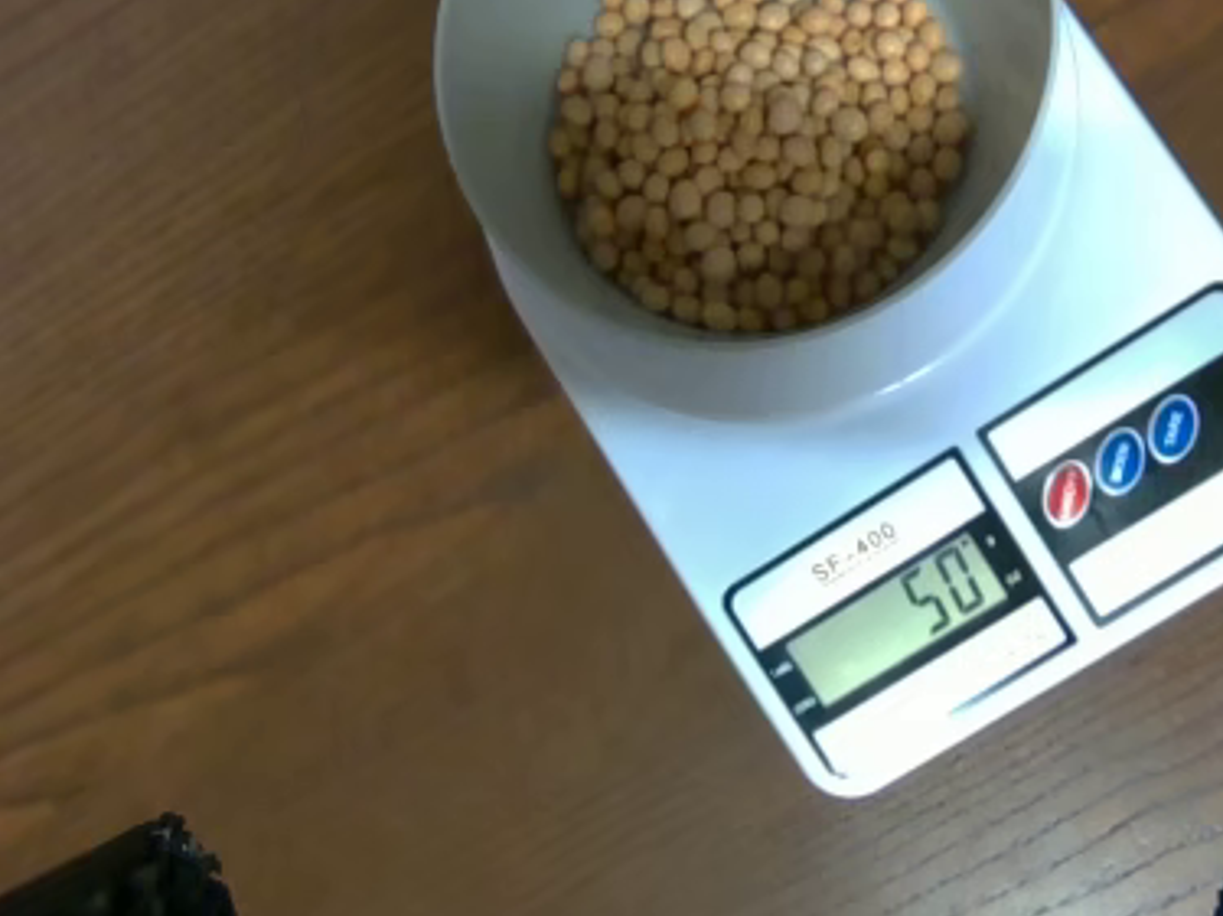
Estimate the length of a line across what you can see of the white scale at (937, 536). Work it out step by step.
Physical span ≈ 15.0 cm
Edges: (659, 537), (1202, 206)
Span in pixels = √((1202 − 659)² + (537 − 206)²) = 636 px
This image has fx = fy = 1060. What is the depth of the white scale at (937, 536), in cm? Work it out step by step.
Distance = focal length × physical span ÷ span in pixels = 1060 × 15.0 ÷ 636 = 25.0 cm
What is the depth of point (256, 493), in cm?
30.0
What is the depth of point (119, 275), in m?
0.309
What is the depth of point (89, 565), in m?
0.307
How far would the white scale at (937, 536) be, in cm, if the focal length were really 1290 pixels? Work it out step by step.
Distance = focal length × physical span ÷ span in pixels = 1290 × 15.0 ÷ 636 = 30.4 cm
